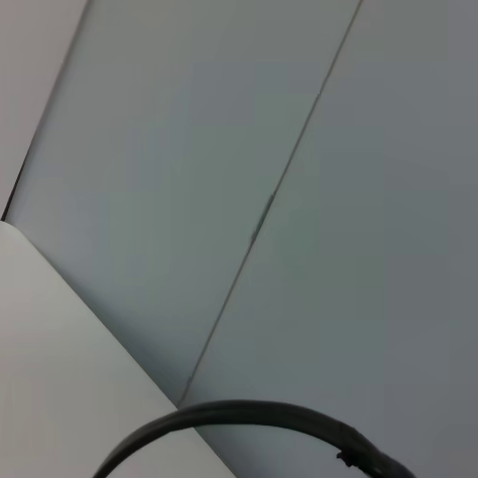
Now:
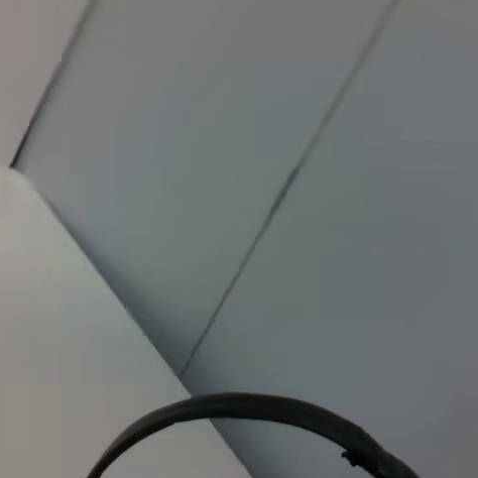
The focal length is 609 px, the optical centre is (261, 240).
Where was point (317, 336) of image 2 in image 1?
[305, 353]
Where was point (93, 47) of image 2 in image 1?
[74, 100]
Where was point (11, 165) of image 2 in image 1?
[2, 219]
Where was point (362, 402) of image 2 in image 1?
[353, 413]
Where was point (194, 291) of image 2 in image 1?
[185, 322]
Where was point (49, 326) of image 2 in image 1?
[46, 365]
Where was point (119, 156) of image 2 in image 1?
[106, 200]
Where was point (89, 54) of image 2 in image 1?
[71, 107]
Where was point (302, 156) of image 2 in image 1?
[278, 183]
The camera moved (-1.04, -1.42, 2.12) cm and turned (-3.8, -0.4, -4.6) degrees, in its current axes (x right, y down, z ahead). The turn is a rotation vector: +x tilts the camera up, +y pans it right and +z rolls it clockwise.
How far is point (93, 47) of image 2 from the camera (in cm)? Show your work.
Match in image 1: (74, 100)
Lens distortion: small
Corrected for the turn = (74, 100) rotated by (3.8, 0.4, 4.6) degrees = (89, 42)
Parallax in y = 42 - 47 = -5 px, too small to triangulate
Estimated depth: about 70.7 cm
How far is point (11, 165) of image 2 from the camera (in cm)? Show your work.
Match in image 1: (2, 219)
Lens distortion: small
Corrected for the turn = (2, 219) rotated by (3.8, 0.4, 4.6) degrees = (10, 158)
Parallax in y = 158 - 165 = -7 px, too small to triangulate
Estimated depth: about 77.0 cm
